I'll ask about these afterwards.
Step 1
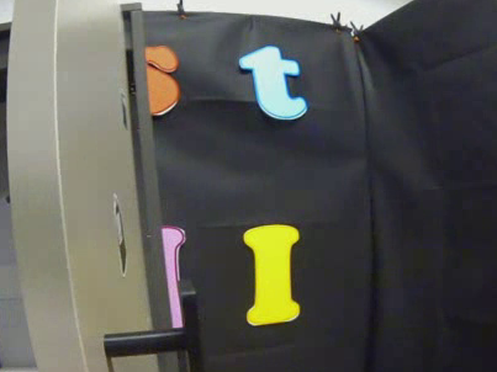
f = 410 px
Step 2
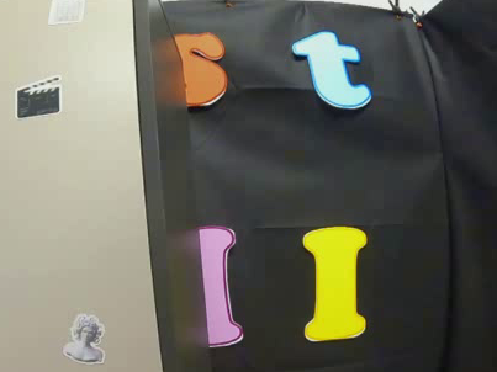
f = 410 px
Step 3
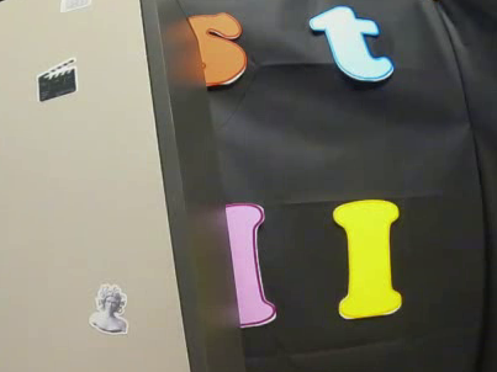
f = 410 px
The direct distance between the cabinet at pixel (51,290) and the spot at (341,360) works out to 71.9 cm.
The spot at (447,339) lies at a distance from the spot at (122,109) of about 92.8 cm.
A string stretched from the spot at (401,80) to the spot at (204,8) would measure 53.3 cm.
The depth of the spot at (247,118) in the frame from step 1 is 106.0 cm.
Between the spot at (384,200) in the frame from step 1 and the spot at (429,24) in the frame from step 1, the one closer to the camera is the spot at (429,24) in the frame from step 1.
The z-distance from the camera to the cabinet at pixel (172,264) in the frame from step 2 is 35.2 cm.
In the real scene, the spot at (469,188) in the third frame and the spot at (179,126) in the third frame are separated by 80.7 cm, point to point.
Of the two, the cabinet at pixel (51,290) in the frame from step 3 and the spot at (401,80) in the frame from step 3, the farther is the spot at (401,80) in the frame from step 3.
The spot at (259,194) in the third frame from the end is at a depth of 104.2 cm.
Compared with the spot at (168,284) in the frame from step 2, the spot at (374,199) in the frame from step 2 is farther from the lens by 60.1 cm.
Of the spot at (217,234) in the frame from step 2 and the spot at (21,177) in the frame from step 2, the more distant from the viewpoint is the spot at (217,234) in the frame from step 2.
